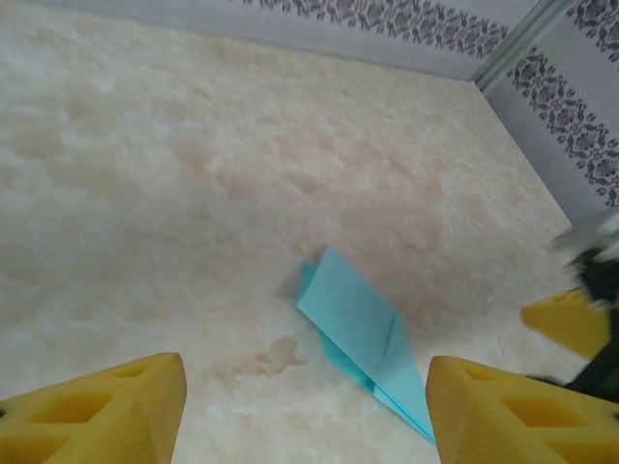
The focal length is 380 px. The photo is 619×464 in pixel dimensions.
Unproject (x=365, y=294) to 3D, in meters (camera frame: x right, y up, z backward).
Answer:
(0.062, -0.059, -0.381)

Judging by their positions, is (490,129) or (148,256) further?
(490,129)

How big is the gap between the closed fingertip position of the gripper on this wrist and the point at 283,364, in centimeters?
23.7

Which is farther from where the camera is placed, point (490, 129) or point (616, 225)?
point (490, 129)

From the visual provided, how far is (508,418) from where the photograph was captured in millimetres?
63

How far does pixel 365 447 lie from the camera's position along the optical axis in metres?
0.310

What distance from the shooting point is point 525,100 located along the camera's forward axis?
0.754 meters

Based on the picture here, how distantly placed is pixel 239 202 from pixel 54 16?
0.293 metres

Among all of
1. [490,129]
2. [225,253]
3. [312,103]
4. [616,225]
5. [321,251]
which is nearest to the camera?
[616,225]

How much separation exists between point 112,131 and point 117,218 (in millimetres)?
99

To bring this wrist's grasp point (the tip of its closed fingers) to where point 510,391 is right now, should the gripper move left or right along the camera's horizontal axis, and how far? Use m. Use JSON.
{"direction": "right", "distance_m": 0.038}

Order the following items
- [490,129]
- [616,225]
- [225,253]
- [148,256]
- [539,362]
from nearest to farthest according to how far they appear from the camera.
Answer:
[616,225] < [148,256] < [225,253] < [539,362] < [490,129]

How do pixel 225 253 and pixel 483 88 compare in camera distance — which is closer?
pixel 225 253

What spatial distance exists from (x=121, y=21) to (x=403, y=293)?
457mm

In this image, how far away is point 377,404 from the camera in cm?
33.4

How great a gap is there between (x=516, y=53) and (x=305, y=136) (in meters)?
0.558

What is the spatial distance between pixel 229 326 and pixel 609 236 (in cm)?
25.9

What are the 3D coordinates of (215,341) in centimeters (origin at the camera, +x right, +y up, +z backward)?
(-7.1, -8.6, -30.5)

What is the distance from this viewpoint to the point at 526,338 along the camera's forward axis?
455 mm

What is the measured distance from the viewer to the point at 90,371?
0.852 feet

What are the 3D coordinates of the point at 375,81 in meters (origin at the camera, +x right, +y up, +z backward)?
(0.119, 0.251, -0.620)

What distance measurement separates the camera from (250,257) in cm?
35.8

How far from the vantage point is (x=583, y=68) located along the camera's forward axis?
2.186 ft

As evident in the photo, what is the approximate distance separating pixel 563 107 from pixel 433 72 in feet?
0.803

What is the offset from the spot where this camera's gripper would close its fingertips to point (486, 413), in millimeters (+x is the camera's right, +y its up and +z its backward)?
(31, 3, 28)

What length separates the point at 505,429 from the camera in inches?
2.37

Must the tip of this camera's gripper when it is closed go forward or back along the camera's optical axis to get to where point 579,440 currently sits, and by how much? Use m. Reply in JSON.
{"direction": "back", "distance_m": 0.036}
